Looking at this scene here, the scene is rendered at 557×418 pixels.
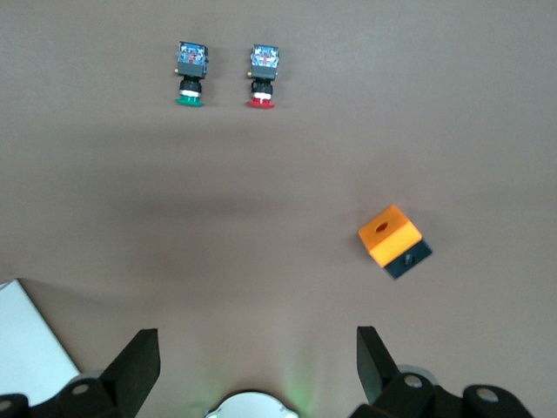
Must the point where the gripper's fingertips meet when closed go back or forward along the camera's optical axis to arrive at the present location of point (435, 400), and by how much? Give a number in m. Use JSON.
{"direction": "back", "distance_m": 0.066}

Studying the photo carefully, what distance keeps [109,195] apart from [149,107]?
156 millimetres

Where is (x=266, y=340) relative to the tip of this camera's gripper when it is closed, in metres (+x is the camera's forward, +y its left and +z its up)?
(0.467, 0.015, -0.184)

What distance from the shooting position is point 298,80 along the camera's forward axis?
47.5 centimetres

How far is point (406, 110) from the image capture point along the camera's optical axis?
0.488 metres

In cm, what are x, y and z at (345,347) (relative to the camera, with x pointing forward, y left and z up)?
(63.8, -12.3, -26.2)

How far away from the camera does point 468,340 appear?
634 mm

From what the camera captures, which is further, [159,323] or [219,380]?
[219,380]

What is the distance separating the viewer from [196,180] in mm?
523

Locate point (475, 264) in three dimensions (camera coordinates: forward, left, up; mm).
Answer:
(577, -337, -93)

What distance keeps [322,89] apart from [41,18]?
388 mm

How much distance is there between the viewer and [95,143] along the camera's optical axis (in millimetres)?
502

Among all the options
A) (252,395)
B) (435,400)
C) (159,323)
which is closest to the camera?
(435,400)

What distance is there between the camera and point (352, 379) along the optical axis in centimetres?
66.6

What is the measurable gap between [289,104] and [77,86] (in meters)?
0.303

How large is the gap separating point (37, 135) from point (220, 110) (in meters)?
0.277

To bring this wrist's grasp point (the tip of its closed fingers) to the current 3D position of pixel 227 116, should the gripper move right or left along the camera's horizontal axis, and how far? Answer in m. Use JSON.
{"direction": "left", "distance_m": 0.066}

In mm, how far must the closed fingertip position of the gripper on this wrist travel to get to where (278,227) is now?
390

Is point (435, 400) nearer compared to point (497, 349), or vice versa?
point (435, 400)

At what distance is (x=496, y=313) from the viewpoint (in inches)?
24.15

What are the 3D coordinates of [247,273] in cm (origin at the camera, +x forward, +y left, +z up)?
(58.1, 5.7, -10.9)

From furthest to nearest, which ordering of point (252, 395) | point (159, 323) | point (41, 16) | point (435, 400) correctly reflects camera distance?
1. point (252, 395)
2. point (159, 323)
3. point (41, 16)
4. point (435, 400)

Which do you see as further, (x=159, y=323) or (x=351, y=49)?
(x=159, y=323)

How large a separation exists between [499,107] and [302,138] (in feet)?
0.951

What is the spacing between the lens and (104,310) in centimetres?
60.3

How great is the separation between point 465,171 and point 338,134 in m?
0.207

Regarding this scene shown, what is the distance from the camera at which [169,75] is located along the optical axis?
471 mm
